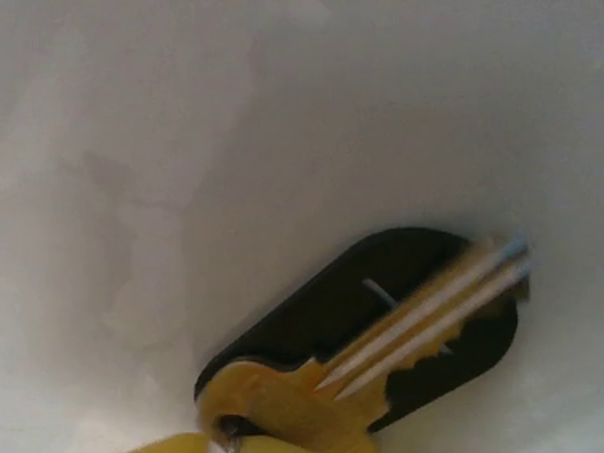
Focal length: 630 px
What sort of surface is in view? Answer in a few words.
A plain, pale greyish surface
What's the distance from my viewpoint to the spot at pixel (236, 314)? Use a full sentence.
Seen from the camera, the spot at pixel (236, 314) lies at a depth of 83 millimeters.
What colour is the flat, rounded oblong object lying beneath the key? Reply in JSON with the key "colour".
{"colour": "black"}
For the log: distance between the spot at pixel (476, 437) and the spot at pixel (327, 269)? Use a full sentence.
The real-world distance between the spot at pixel (476, 437) and the spot at pixel (327, 269) is approximately 32 millimeters.
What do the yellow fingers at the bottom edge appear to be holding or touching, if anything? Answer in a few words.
The head of a key
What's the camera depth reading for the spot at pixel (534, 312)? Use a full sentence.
The spot at pixel (534, 312) lies at roughly 75 millimeters from the camera.
